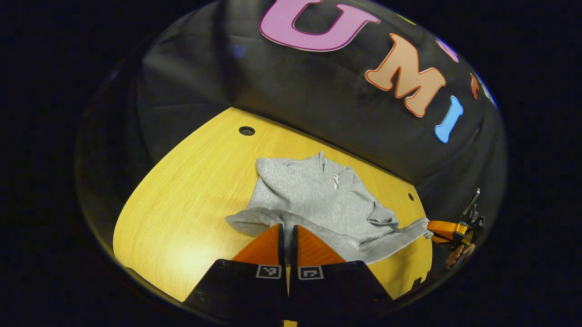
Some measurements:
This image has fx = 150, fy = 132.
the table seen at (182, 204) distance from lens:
8.5in
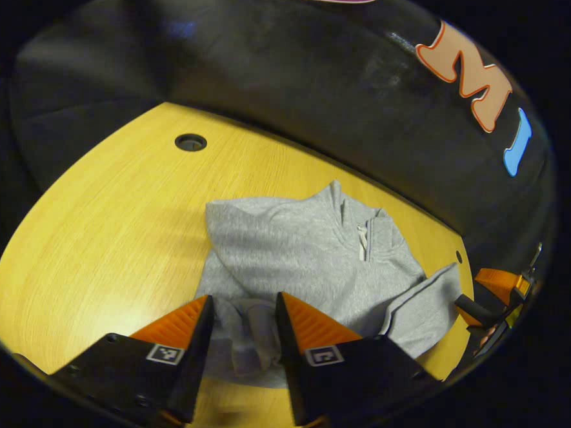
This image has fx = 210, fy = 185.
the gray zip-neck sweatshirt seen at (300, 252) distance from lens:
7.8in
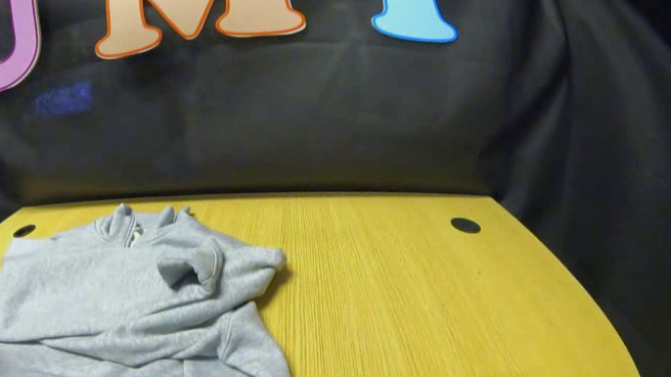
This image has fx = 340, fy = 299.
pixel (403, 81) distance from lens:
23.0in
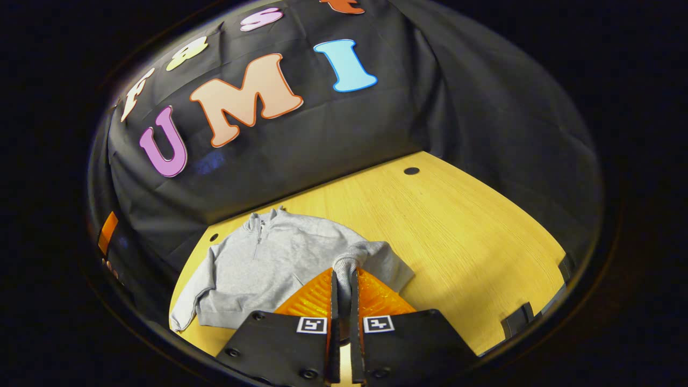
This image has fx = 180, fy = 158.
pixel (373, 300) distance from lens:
3.4in
